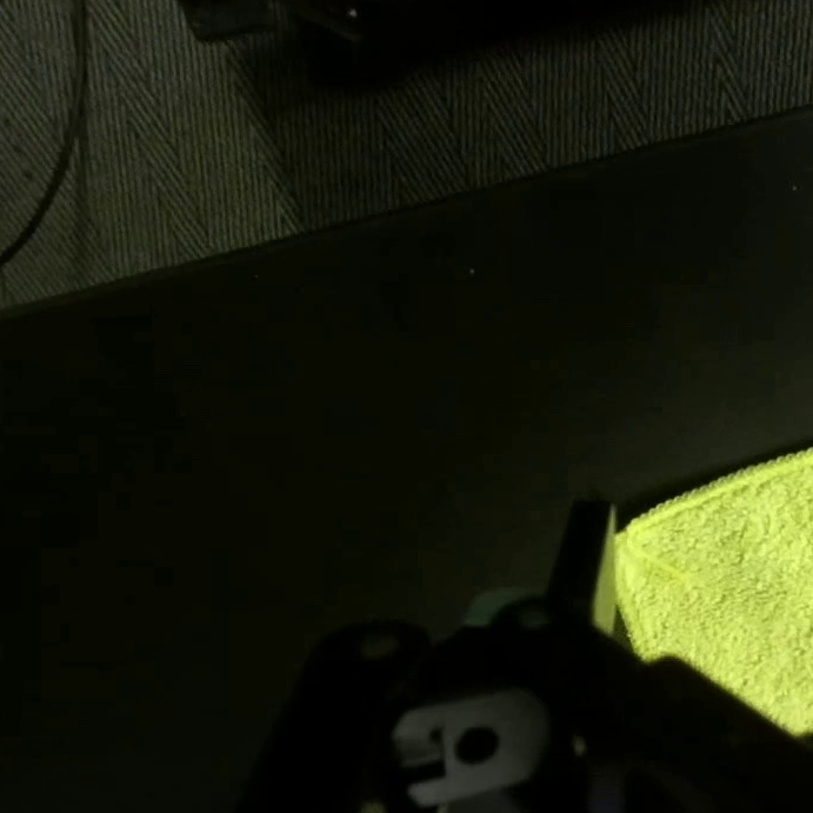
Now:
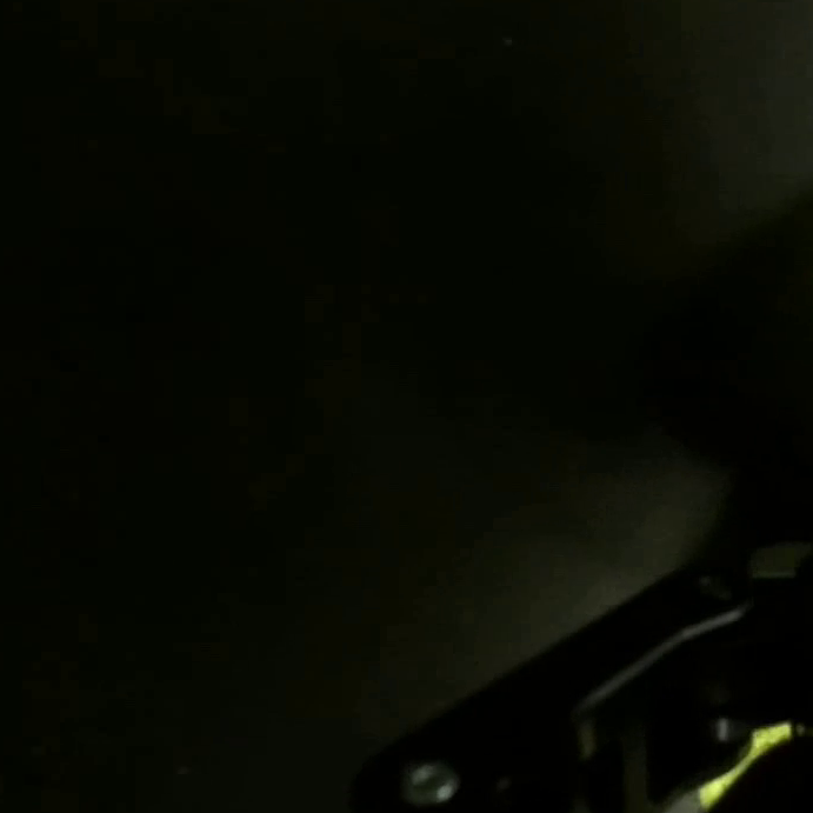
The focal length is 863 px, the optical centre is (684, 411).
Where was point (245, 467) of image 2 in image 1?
[433, 595]
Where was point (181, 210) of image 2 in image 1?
[418, 462]
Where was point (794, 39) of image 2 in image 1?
[760, 399]
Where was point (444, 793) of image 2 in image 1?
on the gripper
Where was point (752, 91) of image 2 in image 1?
[734, 423]
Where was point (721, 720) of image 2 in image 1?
on the gripper
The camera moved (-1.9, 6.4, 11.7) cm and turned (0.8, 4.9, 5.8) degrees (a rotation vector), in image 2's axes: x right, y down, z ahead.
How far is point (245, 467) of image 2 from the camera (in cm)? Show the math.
Same point in image 1: (433, 595)
Lens distortion: small
Corrected for the turn = (433, 595) rotated by (-0.8, -4.9, -5.8) degrees = (371, 642)
Disparity in y = 642 - 467 = 175 px
Pixels from centre = 642 - 411 = 231 px
Depth = (focal length * move down - pixels from centre * move ahead) / disparity = (863 * 6.4 - 231 * 11.7) / 175 = (5523.2 - 2702.7) / 175 = 2820.5 / 175 = 16.1 cm
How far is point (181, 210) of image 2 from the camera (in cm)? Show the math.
Same point in image 1: (418, 462)
Lens distortion: small
Corrected for the turn = (418, 462) rotated by (-0.8, -4.9, -5.8) degrees = (342, 507)
Disparity in y = 507 - 210 = 297 px
Pixels from centre = 507 - 411 = 96 px
Depth = (focal length * move down - pixels from centre * move ahead) / disparity = (863 * 6.4 - 96 * 11.7) / 297 = (5523.2 - 1123.2) / 297 = 4400 / 297 = 14.8 cm
